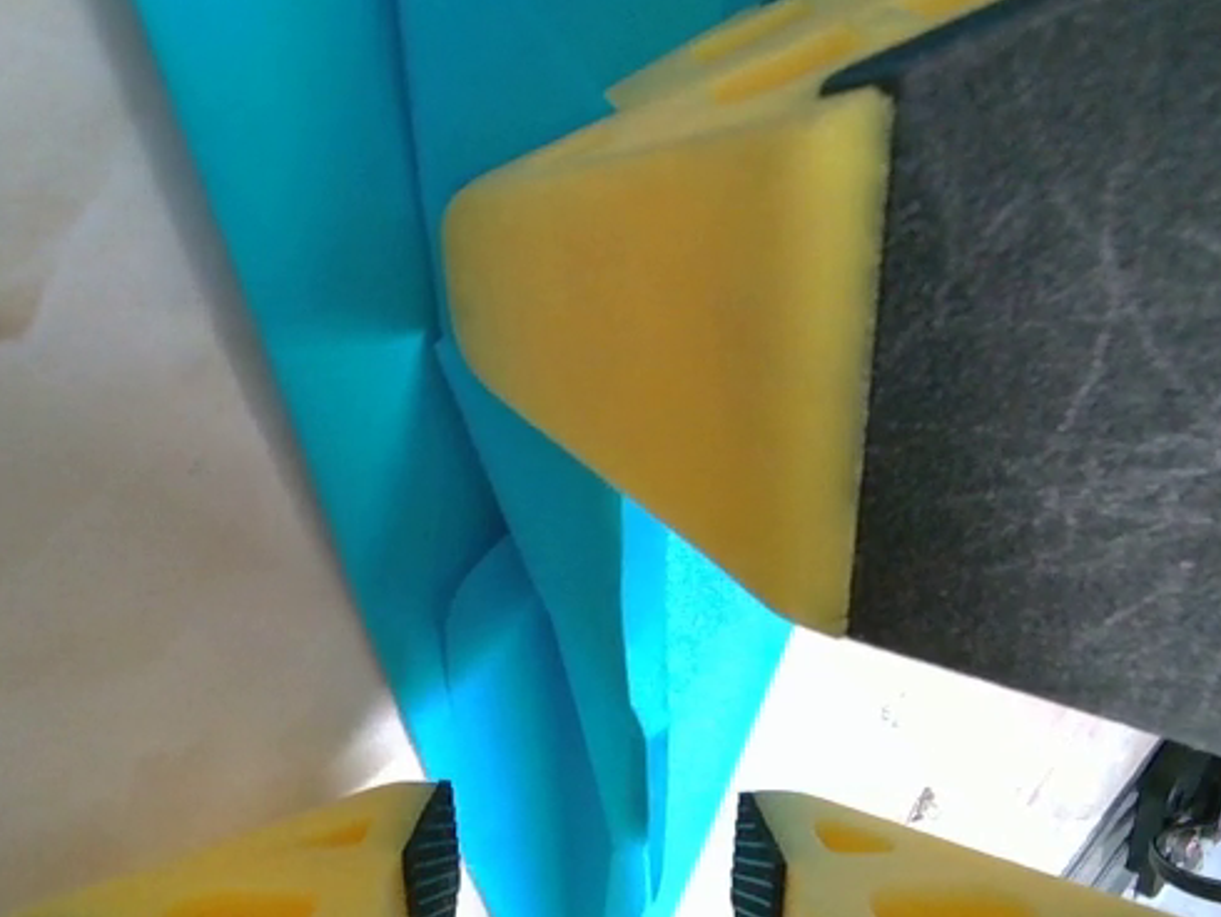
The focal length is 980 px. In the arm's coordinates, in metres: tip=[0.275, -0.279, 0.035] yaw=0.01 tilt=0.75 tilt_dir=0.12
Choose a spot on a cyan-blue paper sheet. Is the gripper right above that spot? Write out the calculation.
Cyan-blue paper sheet: at (375, 33)
Going straight down, the gripper lands at: (496, 756)
Error right in the picture ≈ -0.007 m
Error up in the picture ≈ 0.070 m
Picture right, in the arm's axes = (cos(yaw), sin(yaw)) = (cos(0.01), sin(0.01)) = (1.000, 0.010)
Picture up, in the arm's axes = (-sin(yaw), cos(yaw)) = (-0.010, 1.000)
Move = error right * picture right + error up * picture up = -0.007 * (1.000, 0.010) + 0.070 * (-0.010, 1.000) = (-0.008, 0.070) m
New position = tip + move = (0.275, -0.279) + (-0.008, 0.070) = (0.267, -0.209) m
Distance to move = sqrt((-0.008)^2 + 0.070^2) = 0.070 m
Lined up (within 0.02 m)? 0.070 >= 0.02, so no
